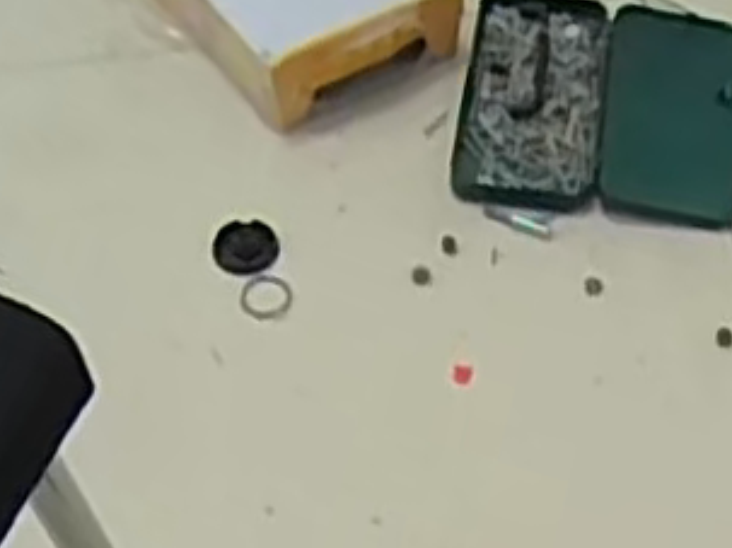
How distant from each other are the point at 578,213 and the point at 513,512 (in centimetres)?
28.0

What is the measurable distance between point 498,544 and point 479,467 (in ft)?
0.214

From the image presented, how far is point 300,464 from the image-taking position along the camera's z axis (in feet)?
3.502

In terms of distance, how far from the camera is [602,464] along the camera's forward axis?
108.4cm

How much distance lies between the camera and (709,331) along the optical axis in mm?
1158

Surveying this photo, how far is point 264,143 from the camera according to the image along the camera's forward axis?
1271mm

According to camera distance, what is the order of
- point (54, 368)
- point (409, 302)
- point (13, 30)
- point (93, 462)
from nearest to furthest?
point (54, 368)
point (93, 462)
point (409, 302)
point (13, 30)

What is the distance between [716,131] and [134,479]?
0.622 m

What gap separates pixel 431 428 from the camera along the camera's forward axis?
3.622 feet

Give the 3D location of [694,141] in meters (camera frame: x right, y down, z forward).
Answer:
(0.293, -0.117, 1.325)

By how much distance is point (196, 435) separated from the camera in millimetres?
1068

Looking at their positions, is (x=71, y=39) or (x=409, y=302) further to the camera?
(x=71, y=39)

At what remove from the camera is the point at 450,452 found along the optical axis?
1092 millimetres

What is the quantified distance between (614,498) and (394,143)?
14.83 inches

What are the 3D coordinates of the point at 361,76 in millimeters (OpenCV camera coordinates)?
(-5, -170, 1270)

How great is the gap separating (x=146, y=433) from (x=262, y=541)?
0.119 meters

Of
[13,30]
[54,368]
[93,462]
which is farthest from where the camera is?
[13,30]

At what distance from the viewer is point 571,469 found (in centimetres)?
108.6

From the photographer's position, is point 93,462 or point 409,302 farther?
point 409,302

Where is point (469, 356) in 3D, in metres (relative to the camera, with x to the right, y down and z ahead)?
(0.082, 0.065, 1.147)

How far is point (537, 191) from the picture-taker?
123.0cm

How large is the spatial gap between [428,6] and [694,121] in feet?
0.871
